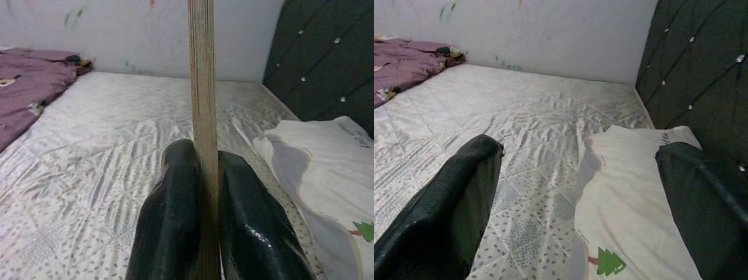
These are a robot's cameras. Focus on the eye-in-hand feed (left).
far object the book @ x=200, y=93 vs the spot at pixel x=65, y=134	The spot at pixel x=65, y=134.
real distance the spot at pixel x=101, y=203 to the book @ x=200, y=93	55 centimeters.
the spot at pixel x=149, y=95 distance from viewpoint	117 centimeters.
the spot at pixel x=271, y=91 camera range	135 centimeters.
